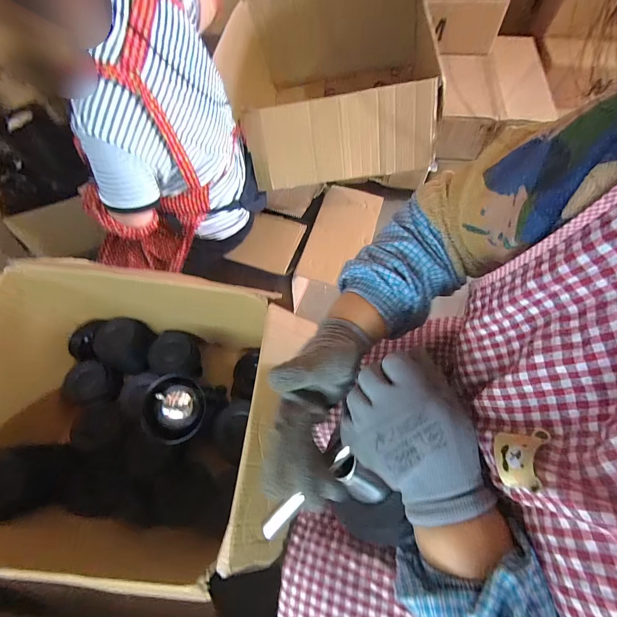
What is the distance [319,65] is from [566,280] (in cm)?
151.8

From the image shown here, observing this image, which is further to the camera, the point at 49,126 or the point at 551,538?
the point at 49,126

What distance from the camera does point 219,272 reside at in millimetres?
1050

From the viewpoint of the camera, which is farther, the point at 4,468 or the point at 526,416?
the point at 4,468

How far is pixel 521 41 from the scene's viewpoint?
1517 mm

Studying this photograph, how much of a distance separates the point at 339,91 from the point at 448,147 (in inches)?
20.00

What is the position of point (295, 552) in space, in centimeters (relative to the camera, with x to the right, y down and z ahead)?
(-1.3, 25.8, 32.8)

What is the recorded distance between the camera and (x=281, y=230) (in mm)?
1102

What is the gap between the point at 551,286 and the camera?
8.31 inches

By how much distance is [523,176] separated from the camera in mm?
236

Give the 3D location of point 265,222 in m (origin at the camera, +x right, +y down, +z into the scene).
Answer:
(-0.151, -0.303, 1.094)

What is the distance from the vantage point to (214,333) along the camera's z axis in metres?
0.872

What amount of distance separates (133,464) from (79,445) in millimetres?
136

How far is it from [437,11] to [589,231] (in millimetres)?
1701

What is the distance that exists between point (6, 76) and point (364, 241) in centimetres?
202.9

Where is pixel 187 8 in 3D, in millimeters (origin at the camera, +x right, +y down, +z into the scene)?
(-273, -676, 701)

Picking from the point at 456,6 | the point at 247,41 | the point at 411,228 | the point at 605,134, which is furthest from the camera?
the point at 456,6

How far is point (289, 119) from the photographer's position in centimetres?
89.7

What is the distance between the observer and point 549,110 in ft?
5.777

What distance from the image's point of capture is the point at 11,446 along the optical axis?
2.239 feet

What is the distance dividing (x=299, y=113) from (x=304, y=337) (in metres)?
0.661

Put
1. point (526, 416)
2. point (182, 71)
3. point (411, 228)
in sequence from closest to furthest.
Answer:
1. point (526, 416)
2. point (411, 228)
3. point (182, 71)

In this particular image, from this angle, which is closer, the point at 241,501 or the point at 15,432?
the point at 241,501
